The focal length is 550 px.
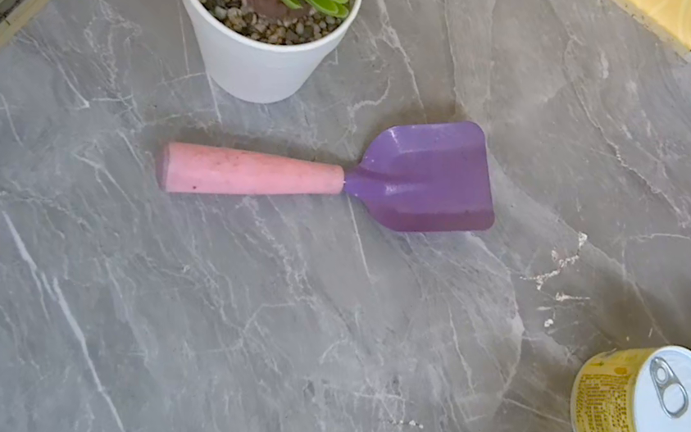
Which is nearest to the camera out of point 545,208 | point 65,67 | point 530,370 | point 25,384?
point 25,384

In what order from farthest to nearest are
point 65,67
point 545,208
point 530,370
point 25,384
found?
point 545,208 → point 530,370 → point 65,67 → point 25,384

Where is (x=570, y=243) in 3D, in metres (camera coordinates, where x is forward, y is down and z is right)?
(0.390, 0.019, 0.169)

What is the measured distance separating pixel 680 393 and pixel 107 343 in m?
0.33

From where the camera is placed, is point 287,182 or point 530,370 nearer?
point 287,182

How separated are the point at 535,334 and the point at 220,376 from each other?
20.2 cm

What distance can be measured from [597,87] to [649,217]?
0.365 feet

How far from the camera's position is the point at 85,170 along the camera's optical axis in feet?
1.07

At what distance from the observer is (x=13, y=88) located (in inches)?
12.85

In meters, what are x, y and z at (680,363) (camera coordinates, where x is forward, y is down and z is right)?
(0.317, 0.086, 0.209)

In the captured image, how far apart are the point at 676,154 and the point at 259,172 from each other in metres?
0.36

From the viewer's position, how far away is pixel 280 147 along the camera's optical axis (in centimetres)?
35.5

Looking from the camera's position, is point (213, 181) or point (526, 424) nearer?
point (213, 181)

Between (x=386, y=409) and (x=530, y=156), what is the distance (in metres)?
0.20

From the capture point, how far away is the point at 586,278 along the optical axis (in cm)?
38.6

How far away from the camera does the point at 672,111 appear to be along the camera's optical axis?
17.71 inches

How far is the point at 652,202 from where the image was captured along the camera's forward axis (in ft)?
1.37

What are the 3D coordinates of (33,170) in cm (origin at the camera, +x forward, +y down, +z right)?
(32.0, -2.4, -16.0)

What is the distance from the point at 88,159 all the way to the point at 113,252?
0.168ft

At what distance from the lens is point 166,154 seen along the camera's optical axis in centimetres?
30.4

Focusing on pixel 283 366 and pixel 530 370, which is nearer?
pixel 283 366

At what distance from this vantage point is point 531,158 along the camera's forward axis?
1.310 ft

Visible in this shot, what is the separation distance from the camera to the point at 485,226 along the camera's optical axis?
0.35m
